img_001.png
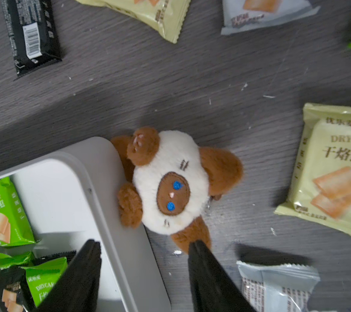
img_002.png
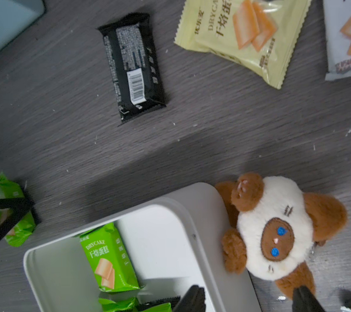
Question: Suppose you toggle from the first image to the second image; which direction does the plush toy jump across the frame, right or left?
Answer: Right.

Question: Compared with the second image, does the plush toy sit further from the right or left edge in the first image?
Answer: Right.

